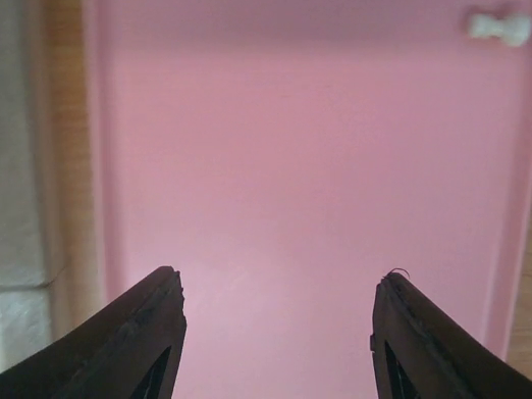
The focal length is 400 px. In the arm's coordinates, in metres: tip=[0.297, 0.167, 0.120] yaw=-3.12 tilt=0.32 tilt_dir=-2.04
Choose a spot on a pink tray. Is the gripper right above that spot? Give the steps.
Pink tray: at (305, 131)
Going straight down, the gripper lands at: (251, 185)
Offset right in the picture ~ 0.028 m
Offset up in the picture ~ 0.027 m
Picture right, in the arm's axes = (cos(yaw), sin(yaw)) = (cos(-3.12), sin(-3.12)) = (-1.000, -0.022)
Picture up, in the arm's axes = (-sin(yaw), cos(yaw)) = (0.022, -1.000)
Move = offset right * picture right + offset up * picture up = 0.028 * (-1.000, -0.022) + 0.027 * (0.022, -1.000) = (-0.027, -0.028) m
Goal = tip + move = (0.297, 0.167) + (-0.027, -0.028) = (0.270, 0.139) m
Length of the move = sqrt((-0.027)**2 + (-0.028)**2) = 0.039 m
Lined up (within 0.02 m)? 0.039 >= 0.02, so no
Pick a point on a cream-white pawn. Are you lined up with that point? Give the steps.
Cream-white pawn: at (514, 29)
Going straight down, the gripper lands at: (251, 185)
Offset right in the picture ~ 0.129 m
Offset up in the picture ~ 0.077 m
Picture right, in the arm's axes = (cos(yaw), sin(yaw)) = (cos(-3.12), sin(-3.12)) = (-1.000, -0.022)
Picture up, in the arm's axes = (-sin(yaw), cos(yaw)) = (0.022, -1.000)
Move = offset right * picture right + offset up * picture up = 0.129 * (-1.000, -0.022) + 0.077 * (0.022, -1.000) = (-0.127, -0.080) m
Goal = tip + move = (0.297, 0.167) + (-0.127, -0.080) = (0.170, 0.087) m
Length of the move = sqrt((-0.127)**2 + (-0.080)**2) = 0.150 m
Lined up (within 0.02 m)? 0.150 >= 0.02, so no
